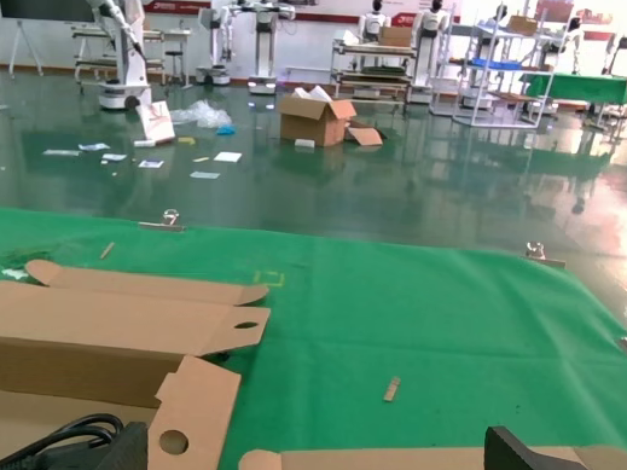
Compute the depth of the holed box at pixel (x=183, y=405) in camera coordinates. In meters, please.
About 0.331 meters from the camera.
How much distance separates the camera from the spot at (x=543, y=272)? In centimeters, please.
Roughly 69.1 centimeters.
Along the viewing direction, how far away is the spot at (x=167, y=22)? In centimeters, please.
548.0 centimeters, roughly.
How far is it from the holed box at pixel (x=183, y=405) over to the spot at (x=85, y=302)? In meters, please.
About 0.243 meters.
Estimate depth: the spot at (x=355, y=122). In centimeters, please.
It's 471.9 centimeters away.
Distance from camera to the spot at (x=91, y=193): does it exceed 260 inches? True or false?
False.
